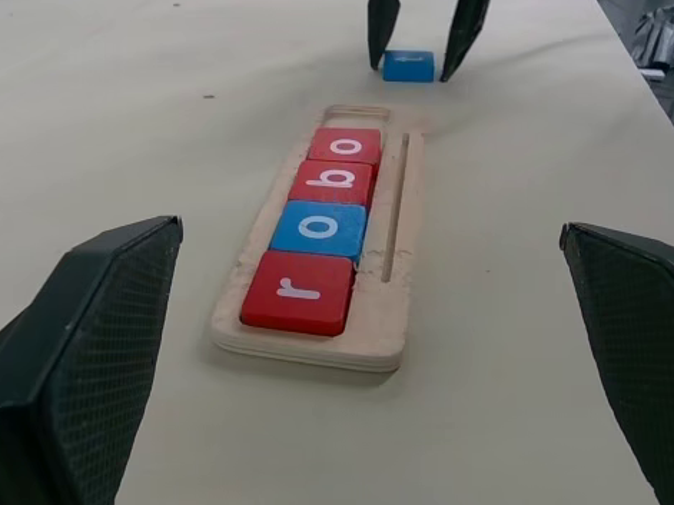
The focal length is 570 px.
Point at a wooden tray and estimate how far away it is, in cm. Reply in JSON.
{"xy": [369, 345], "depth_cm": 18.5}
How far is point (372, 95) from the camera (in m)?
0.37
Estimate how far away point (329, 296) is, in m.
0.19
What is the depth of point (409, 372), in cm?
19.1
